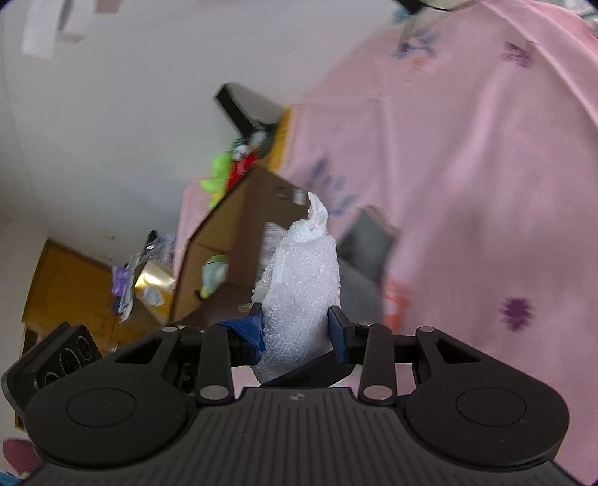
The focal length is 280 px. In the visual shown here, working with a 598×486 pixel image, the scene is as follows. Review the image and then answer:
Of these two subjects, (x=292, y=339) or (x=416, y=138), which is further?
(x=416, y=138)

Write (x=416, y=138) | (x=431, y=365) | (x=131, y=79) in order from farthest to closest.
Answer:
1. (x=131, y=79)
2. (x=416, y=138)
3. (x=431, y=365)

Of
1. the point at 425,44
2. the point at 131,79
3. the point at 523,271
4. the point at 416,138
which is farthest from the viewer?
the point at 131,79

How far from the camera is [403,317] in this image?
0.230 m

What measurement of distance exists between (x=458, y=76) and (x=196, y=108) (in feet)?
2.318

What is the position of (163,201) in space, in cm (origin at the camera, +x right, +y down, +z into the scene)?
(-63.4, -19.3, 118.1)

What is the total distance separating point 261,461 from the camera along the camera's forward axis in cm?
3.6

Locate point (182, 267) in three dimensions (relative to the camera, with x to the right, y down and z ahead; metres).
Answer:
(-0.261, 0.054, 0.582)

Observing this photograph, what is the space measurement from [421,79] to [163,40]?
0.624 m

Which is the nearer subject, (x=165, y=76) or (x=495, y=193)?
(x=495, y=193)

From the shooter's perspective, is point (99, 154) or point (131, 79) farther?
point (99, 154)

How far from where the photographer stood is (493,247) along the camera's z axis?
18.0 cm

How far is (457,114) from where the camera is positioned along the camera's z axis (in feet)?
0.819

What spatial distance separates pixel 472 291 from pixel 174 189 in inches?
45.42

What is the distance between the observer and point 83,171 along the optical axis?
3.290 feet

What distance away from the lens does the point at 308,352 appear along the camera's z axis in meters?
0.129

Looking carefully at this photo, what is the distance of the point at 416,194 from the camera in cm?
26.9

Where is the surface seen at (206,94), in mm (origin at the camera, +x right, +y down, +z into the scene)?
(-259, -418, 670)

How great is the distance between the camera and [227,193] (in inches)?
18.66

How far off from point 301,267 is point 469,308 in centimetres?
14.1

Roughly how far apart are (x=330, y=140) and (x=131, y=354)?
0.463 meters

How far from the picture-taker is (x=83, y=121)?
734 mm

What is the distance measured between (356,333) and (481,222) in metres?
0.173
